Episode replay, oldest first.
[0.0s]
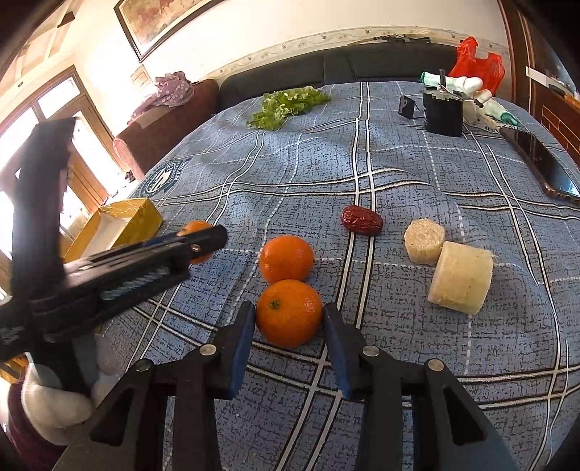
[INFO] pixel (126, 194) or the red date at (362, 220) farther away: Pixel (126, 194).
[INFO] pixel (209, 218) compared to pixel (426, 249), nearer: Pixel (426, 249).
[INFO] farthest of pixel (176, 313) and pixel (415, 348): Pixel (176, 313).
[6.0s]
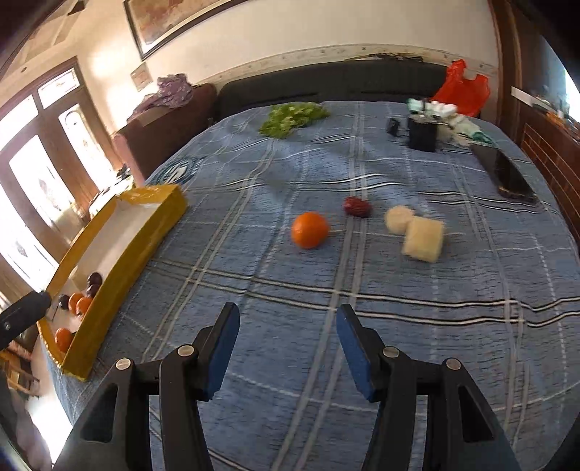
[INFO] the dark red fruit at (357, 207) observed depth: 9 inches.
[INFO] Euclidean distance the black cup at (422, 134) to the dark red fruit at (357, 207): 8 inches.
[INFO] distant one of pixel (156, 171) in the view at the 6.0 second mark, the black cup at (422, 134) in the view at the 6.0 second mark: Pixel (156, 171) in the view at the 6.0 second mark.
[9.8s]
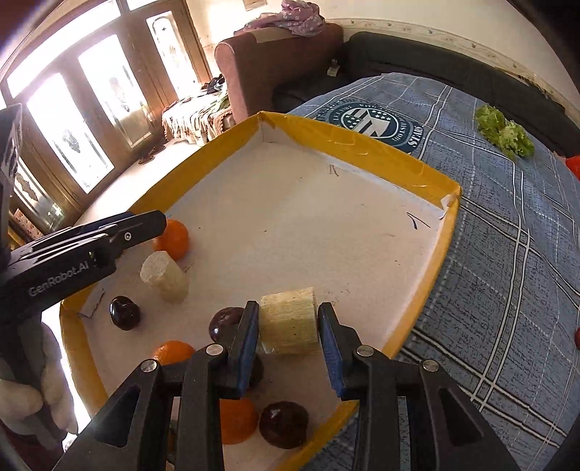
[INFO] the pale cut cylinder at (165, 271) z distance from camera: 5 inches.
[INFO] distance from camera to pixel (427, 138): 9 inches.
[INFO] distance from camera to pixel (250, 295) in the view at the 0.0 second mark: 6 inches.
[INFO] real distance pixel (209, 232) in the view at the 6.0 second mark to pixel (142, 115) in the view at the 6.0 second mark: 55 inches.
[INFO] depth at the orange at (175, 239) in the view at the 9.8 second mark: 7 inches.
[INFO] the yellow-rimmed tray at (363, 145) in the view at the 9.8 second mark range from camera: 7 inches.
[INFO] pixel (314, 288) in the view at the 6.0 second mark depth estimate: 7 inches.
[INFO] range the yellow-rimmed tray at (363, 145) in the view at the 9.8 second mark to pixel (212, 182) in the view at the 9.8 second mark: 6 inches.
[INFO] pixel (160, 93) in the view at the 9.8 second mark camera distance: 76 inches.
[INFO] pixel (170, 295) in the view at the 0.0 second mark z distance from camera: 7 inches.
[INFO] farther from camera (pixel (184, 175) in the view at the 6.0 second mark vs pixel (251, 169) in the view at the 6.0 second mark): Pixel (184, 175) in the view at the 6.0 second mark.
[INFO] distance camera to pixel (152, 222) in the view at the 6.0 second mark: 10 inches.
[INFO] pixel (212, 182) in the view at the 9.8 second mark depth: 9 inches.
